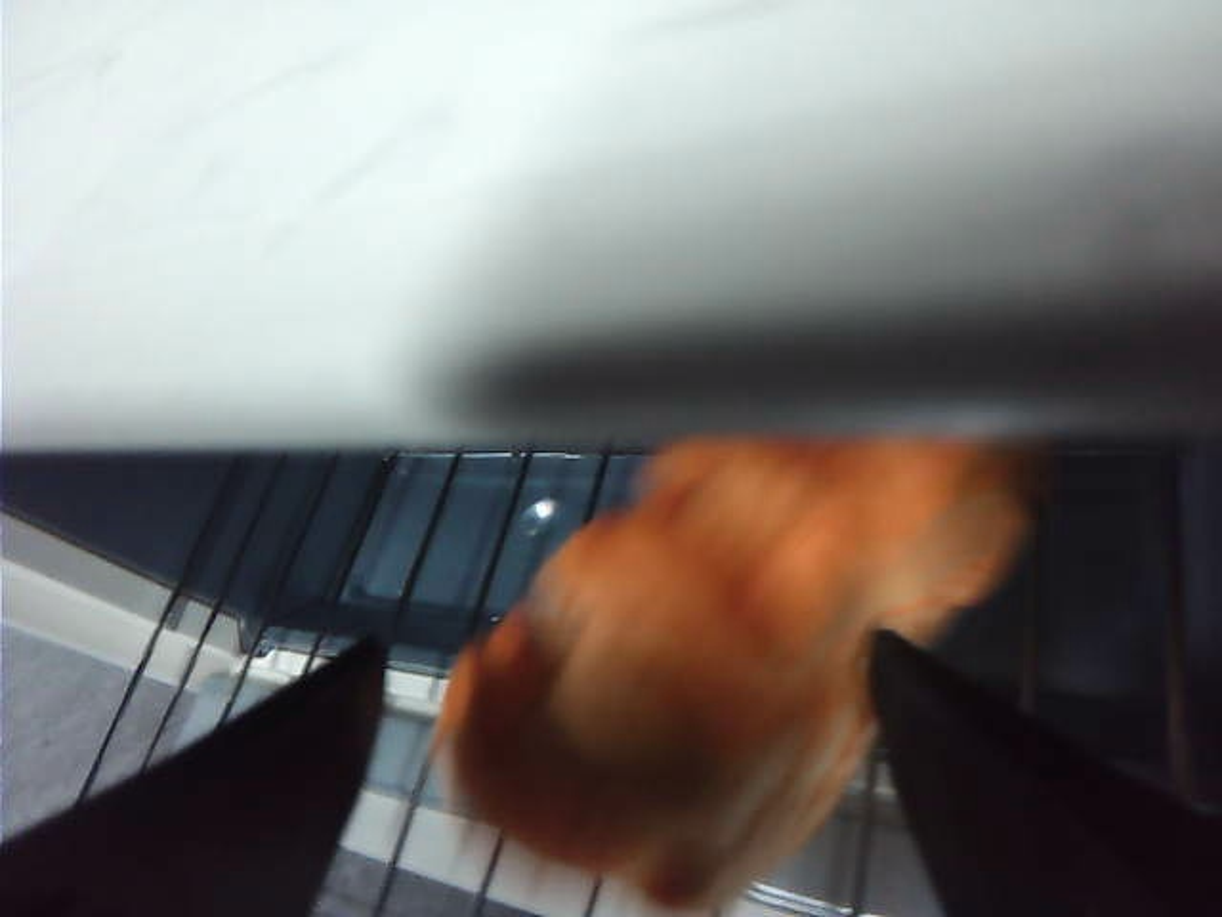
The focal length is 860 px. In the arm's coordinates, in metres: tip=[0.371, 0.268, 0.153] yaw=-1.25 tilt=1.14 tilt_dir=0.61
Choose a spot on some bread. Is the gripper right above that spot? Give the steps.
Bread: pixel (728, 648)
Where the gripper would land: (633, 662)
Offset right in the picture ≈ 0.016 m
Offset up in the picture ≈ -0.002 m
Picture right, in the arm's axes = (cos(yaw), sin(yaw)) = (cos(-1.25), sin(-1.25)) = (0.315, -0.949)
Picture up, in the arm's axes = (-sin(yaw), cos(yaw)) = (0.949, 0.315)
Move = offset right × picture right + offset up × picture up = 0.016 × (0.315, -0.949) + (-0.002) × (0.949, 0.315) = (0.003, -0.016) m
Goal = tip + move = (0.371, 0.268) + (0.003, -0.016) = (0.374, 0.252) m
Distance to move = √(0.003² + (-0.016)²) = 0.016 m
Lined up (within 0.02 m)? 0.016 < 0.02, so yes
